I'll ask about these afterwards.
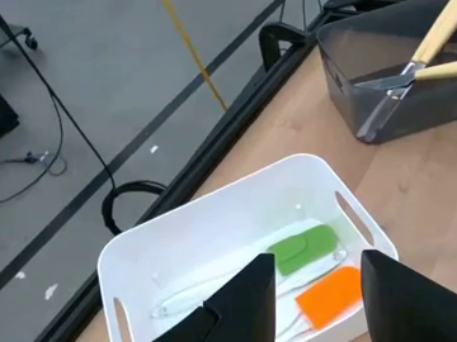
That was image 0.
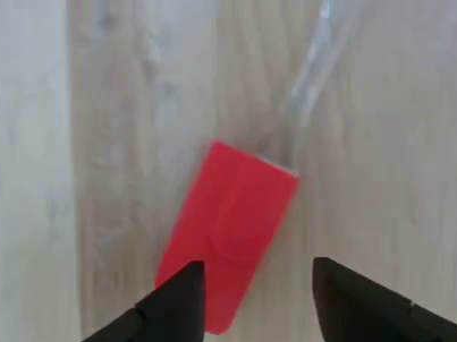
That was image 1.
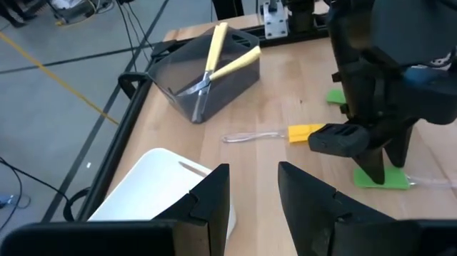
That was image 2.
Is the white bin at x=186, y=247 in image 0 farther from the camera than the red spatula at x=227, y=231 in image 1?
Yes.
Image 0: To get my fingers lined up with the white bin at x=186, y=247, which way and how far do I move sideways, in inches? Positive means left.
+3.5
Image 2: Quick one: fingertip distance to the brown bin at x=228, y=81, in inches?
13.7
